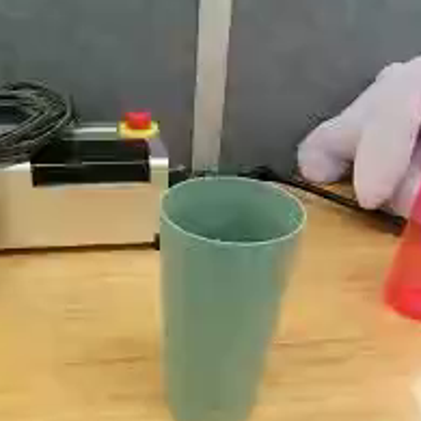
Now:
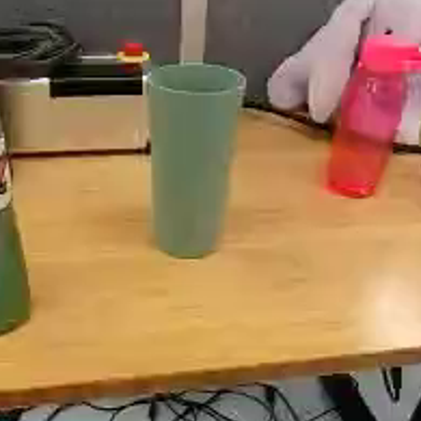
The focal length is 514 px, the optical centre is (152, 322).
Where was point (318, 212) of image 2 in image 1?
[382, 347]
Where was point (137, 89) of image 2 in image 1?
[141, 179]
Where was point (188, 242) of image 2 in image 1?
[213, 415]
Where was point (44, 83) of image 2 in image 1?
[25, 169]
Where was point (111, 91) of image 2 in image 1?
[109, 177]
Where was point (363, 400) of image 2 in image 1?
out of view
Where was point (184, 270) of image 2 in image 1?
out of view
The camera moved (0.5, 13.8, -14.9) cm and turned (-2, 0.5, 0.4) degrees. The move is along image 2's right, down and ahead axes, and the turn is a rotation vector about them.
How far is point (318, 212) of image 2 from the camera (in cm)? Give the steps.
In image 1: (382, 347)
Lens distortion: small
Corrected for the turn = (382, 347) rotated by (2, -0.5, -0.4) degrees = (377, 327)
Parallax in y = 327 - 212 = 115 px
Pixels from centre = 327 - 322 = 5 px
Depth = (focal length × move down - pixels from centre × move ahead) / parallax = (514 × 13.8 - 5 × (-14.9)) / 115 = (7093.2 - (-74.5)) / 115 = 7167.7 / 115 = 62.3 cm
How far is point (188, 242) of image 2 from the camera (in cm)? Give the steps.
In image 1: (213, 415)
Lens distortion: small
Corrected for the turn = (213, 415) rotated by (2, -0.5, -0.4) degrees = (209, 396)
Parallax in y = 396 - 242 = 154 px
Pixels from centre = 396 - 322 = 74 px
Depth = (focal length × move down - pixels from centre × move ahead) / parallax = (514 × 13.8 - 74 × (-14.9)) / 154 = (7093.2 - (-1102.6)) / 154 = 8195.8 / 154 = 53.2 cm
